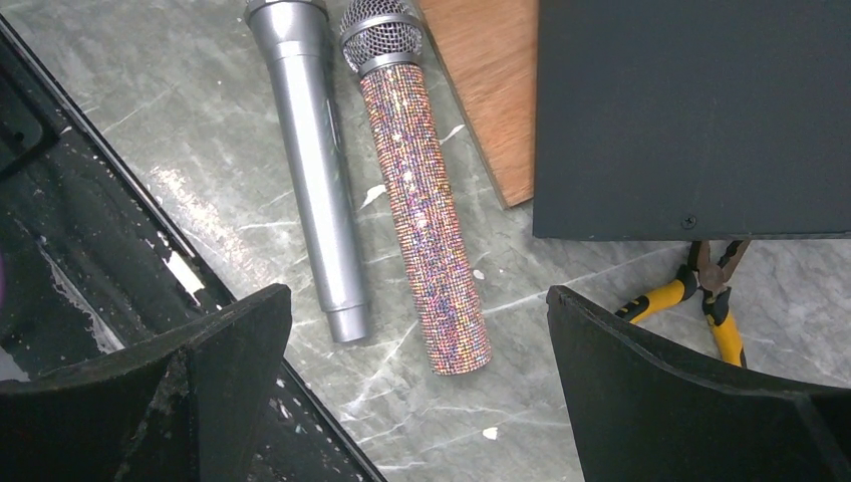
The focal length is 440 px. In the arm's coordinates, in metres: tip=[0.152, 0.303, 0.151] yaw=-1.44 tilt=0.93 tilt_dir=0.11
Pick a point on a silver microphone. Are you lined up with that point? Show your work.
Silver microphone: at (312, 171)
Where the gripper would land if lowered straight down: (418, 281)
Gap right in the image ≈ -0.062 m
Gap up in the image ≈ 0.064 m
Image right, in the arm's axes = (cos(yaw), sin(yaw)) = (cos(-1.44), sin(-1.44)) = (0.130, -0.991)
Image up, in the arm's axes = (-sin(yaw), cos(yaw)) = (0.991, 0.130)
Move = gap right × image right + gap up × image up = -0.062 × (0.130, -0.991) + 0.064 × (0.991, 0.130) = (0.055, 0.070) m
Goal = tip + move = (0.152, 0.303) + (0.055, 0.070) = (0.207, 0.373) m
Length of the move = √(0.055² + 0.070²) = 0.089 m
Lined up (within 0.02 m)? 0.089 ≥ 0.02, so no
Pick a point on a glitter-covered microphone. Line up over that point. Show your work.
Glitter-covered microphone: at (416, 201)
Where the gripper would land if lowered straight down: (418, 281)
Gap right in the image ≈ -0.001 m
Gap up in the image ≈ 0.047 m
Image right, in the arm's axes = (cos(yaw), sin(yaw)) = (cos(-1.44), sin(-1.44)) = (0.130, -0.991)
Image up, in the arm's axes = (-sin(yaw), cos(yaw)) = (0.991, 0.130)
Move = gap right × image right + gap up × image up = -0.001 × (0.130, -0.991) + 0.047 × (0.991, 0.130) = (0.046, 0.007) m
Goal = tip + move = (0.152, 0.303) + (0.046, 0.007) = (0.198, 0.310) m
Length of the move = √(0.046² + 0.007²) = 0.047 m
Lined up already (within 0.02 m)? 0.047 ≥ 0.02, so no
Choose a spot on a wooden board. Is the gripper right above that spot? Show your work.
Wooden board: at (492, 90)
Where the gripper would land if lowered straight down: (418, 281)
Gap right in the image ≈ 0.048 m
Gap up in the image ≈ 0.123 m
Image right, in the arm's axes = (cos(yaw), sin(yaw)) = (cos(-1.44), sin(-1.44)) = (0.130, -0.991)
Image up, in the arm's axes = (-sin(yaw), cos(yaw)) = (0.991, 0.130)
Move = gap right × image right + gap up × image up = 0.048 × (0.130, -0.991) + 0.123 × (0.991, 0.130) = (0.128, -0.032) m
Goal = tip + move = (0.152, 0.303) + (0.128, -0.032) = (0.280, 0.271) m
Length of the move = √(0.128² + (-0.032)²) = 0.132 m
Lined up (within 0.02 m)? 0.132 ≥ 0.02, so no
